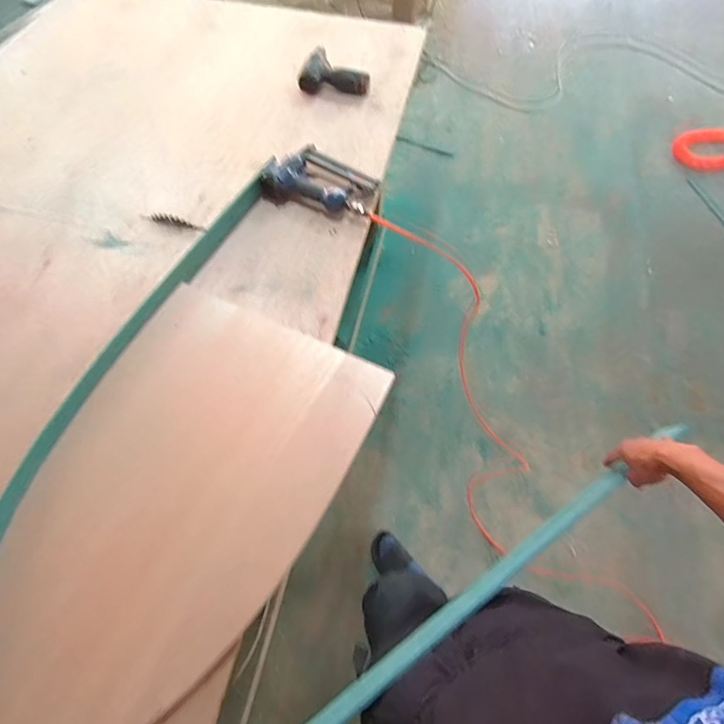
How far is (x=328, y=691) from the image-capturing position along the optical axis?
46.94 inches

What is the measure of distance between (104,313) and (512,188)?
187.8cm

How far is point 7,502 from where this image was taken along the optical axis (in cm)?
60.6

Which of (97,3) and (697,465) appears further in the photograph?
(97,3)

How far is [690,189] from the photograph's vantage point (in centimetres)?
199.5

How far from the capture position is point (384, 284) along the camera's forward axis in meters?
1.69

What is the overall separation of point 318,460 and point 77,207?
2.645ft

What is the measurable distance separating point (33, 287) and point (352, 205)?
2.210 ft

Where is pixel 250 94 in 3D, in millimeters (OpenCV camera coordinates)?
(-293, -703, 1072)

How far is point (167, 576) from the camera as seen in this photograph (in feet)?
1.98

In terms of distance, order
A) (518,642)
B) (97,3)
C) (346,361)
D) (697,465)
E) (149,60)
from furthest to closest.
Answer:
(97,3)
(149,60)
(346,361)
(697,465)
(518,642)

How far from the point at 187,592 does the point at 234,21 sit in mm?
1504

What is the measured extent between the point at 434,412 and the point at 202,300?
39.94 inches

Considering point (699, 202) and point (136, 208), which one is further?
point (699, 202)

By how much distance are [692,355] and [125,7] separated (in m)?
2.36

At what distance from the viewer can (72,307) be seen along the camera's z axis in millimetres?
803

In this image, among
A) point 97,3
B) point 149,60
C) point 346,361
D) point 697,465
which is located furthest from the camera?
point 97,3

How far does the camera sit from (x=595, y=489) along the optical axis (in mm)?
658

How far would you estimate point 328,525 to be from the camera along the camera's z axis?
1360 millimetres

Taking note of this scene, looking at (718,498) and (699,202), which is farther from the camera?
(699,202)

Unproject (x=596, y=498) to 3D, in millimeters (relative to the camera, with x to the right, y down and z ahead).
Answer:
(373, 217, 648)

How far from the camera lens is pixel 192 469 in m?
0.68

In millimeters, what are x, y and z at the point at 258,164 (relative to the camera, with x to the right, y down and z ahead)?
(-253, -486, 1001)
